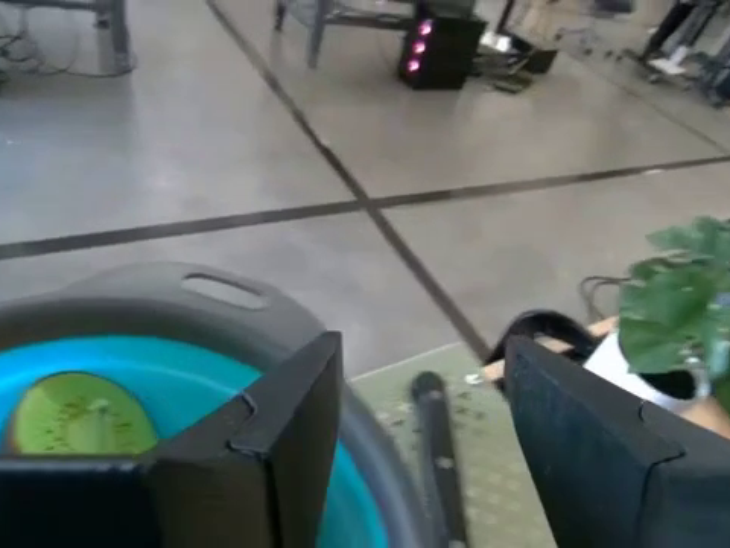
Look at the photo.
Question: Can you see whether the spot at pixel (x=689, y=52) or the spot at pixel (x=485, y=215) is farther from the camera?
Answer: the spot at pixel (x=689, y=52)

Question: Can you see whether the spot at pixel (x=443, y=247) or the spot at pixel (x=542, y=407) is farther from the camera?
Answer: the spot at pixel (x=443, y=247)

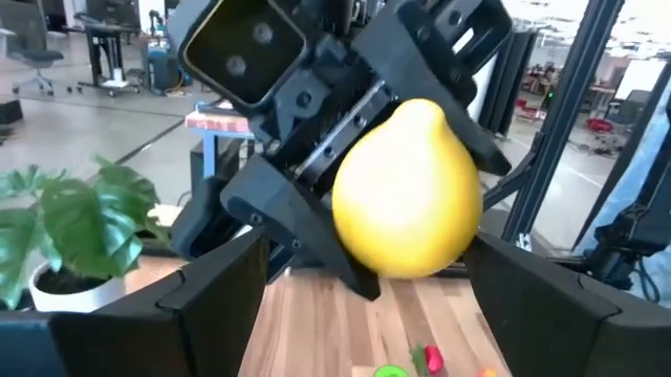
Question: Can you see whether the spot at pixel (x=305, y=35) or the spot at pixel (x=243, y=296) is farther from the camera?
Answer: the spot at pixel (x=305, y=35)

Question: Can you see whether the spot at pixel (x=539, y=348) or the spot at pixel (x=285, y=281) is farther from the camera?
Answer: the spot at pixel (x=285, y=281)

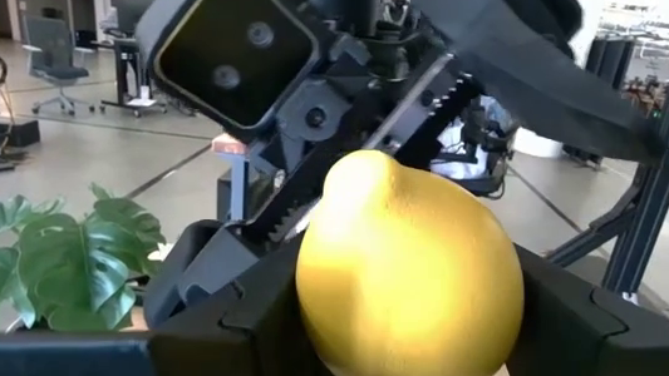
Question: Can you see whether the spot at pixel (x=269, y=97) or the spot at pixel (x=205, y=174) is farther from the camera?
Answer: the spot at pixel (x=205, y=174)

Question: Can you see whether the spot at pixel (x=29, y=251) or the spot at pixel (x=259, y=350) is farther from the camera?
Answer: the spot at pixel (x=29, y=251)

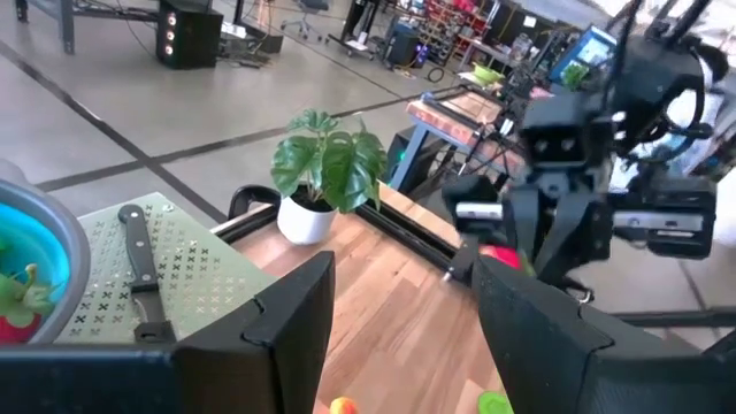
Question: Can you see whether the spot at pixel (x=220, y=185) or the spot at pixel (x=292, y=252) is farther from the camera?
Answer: the spot at pixel (x=220, y=185)

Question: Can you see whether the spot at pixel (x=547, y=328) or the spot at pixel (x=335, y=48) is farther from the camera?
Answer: the spot at pixel (x=335, y=48)

